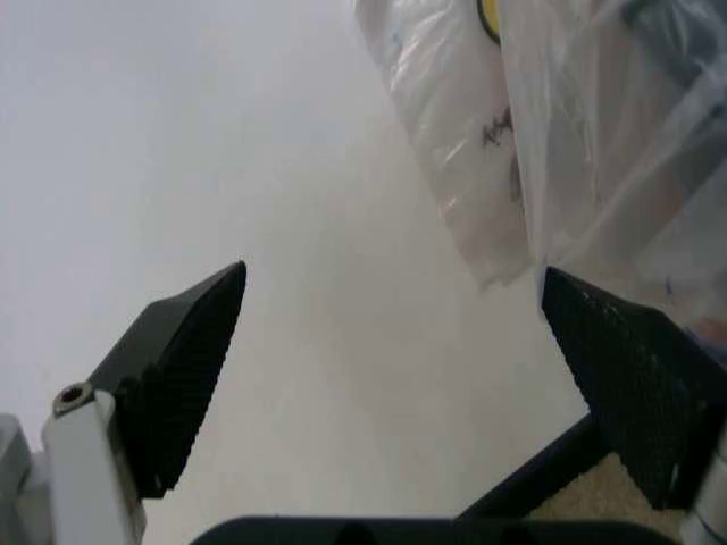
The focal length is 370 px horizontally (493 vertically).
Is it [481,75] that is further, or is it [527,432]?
[527,432]

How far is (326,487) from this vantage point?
0.472 metres

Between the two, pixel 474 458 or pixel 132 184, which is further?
pixel 474 458

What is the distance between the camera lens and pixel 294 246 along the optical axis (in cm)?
39.1

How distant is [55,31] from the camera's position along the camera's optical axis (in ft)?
1.100

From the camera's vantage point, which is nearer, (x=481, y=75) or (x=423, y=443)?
(x=481, y=75)

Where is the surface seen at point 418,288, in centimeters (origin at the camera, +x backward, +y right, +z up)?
(-40.4, 6.0, -1.0)

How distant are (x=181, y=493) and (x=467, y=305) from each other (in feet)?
1.317

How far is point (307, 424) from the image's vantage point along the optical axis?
44.7 centimetres

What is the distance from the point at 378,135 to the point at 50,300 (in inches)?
15.14

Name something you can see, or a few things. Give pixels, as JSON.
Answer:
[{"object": "bag", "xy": [636, 149]}]

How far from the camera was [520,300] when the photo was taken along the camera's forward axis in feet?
1.343

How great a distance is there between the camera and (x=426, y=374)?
0.431 metres

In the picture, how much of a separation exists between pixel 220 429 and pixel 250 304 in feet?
0.436

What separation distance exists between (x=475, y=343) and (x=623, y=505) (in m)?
0.214

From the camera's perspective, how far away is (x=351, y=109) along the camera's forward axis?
0.356m

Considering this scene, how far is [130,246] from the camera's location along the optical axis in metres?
0.389

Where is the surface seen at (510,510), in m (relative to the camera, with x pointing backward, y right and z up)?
(-0.477, 0.191, -0.227)
